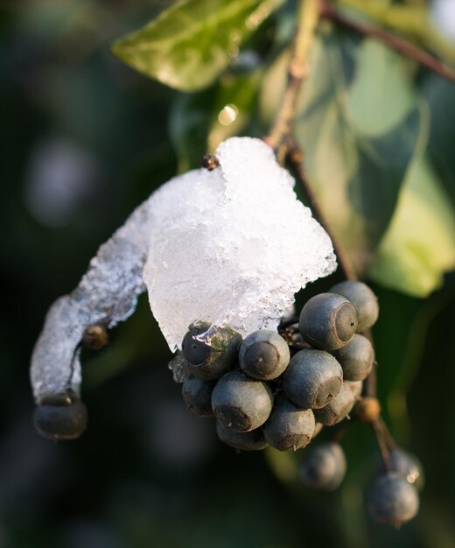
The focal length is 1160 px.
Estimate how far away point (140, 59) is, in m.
0.183
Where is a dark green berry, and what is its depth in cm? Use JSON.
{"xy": [241, 402], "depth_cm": 13.2}
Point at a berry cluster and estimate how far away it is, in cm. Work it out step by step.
Location: (297, 389)
Edge pixels: (199, 321), (416, 479)
Size in the image = sqrt((416 - 199)^2 + (479 - 321)^2) = 268 px
Actual size: about 3.1 cm
Distance = focal length * actual size / size in the image = 1160 * 3.1 / 268 = 13.4 cm
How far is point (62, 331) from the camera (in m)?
0.157
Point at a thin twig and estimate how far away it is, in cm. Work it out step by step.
Location: (318, 211)
Edge pixels: (288, 144), (353, 279)
Size in the image = sqrt((353 - 288)^2 + (279 - 144)^2) = 150 px
Actual size: about 2.0 cm
Distance = focal length * actual size / size in the image = 1160 * 2.0 / 150 = 15.5 cm
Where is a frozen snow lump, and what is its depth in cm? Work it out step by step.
Location: (193, 261)
Edge pixels: (33, 353), (301, 203)
Size in the image = sqrt((301 - 33)^2 + (353 - 203)^2) = 307 px
Actual size: about 3.8 cm
Distance = focal length * actual size / size in the image = 1160 * 3.8 / 307 = 14.4 cm
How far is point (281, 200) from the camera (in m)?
0.146
